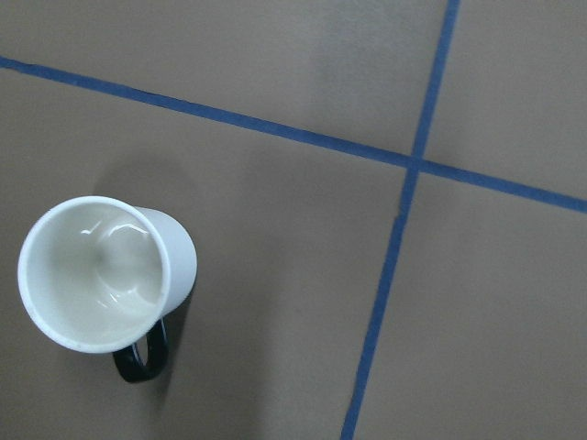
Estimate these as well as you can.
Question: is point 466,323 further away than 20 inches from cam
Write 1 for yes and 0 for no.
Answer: 0

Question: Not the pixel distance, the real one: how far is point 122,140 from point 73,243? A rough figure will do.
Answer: Roughly 9 centimetres.

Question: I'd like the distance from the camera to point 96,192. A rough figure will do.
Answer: Roughly 35 centimetres.

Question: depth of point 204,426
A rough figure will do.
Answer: Roughly 34 centimetres.

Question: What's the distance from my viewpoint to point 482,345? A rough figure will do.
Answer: Roughly 34 centimetres.

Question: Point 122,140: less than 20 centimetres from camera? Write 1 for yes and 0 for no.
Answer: 0

